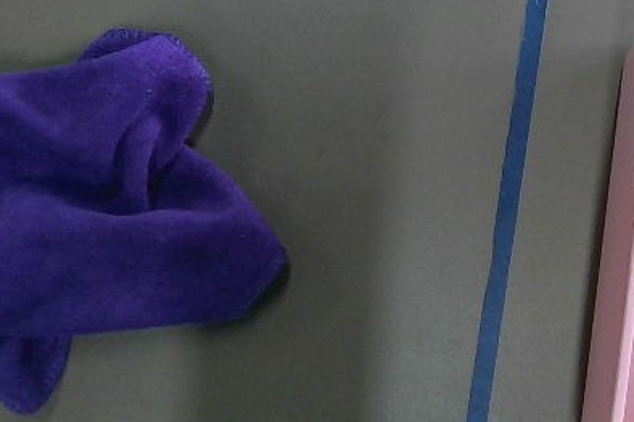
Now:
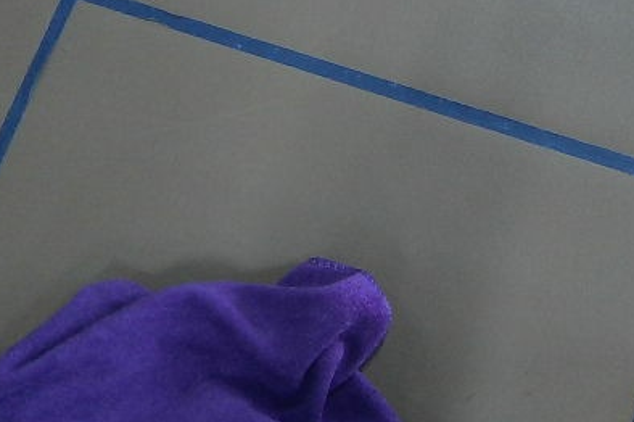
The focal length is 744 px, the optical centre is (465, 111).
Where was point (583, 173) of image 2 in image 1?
out of view
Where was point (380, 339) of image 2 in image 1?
[203, 106]
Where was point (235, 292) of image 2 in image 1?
[19, 81]
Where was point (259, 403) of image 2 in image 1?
[76, 198]
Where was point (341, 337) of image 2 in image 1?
[152, 109]
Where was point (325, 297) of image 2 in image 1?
[115, 65]
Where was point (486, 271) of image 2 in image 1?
[314, 10]
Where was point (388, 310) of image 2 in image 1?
[202, 71]
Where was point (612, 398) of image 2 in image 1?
[479, 125]
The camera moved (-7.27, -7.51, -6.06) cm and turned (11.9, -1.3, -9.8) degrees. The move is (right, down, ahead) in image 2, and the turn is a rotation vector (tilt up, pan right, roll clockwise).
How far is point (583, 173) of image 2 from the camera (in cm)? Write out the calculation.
In image 1: out of view, so can't triangulate
Estimated depth ~ 43.0 cm
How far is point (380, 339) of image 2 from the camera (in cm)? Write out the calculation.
In image 1: (203, 106)
Lens distortion: small
With the camera's turn undone = (203, 106) rotated by (-11.9, 1.3, 9.8) degrees = (210, 217)
Parallax in x = 210 - 380 = -170 px
Pixels from centre = 210 - 465 = -255 px
Depth = (focal length * move right - pixels from centre * move ahead) / parallax = (744 * (-7.27) - (-255) * (-6.06)) / (-170) = (-5408.88 - 1545.3) / (-170) = -6954.18 / (-170) = 40.9 cm
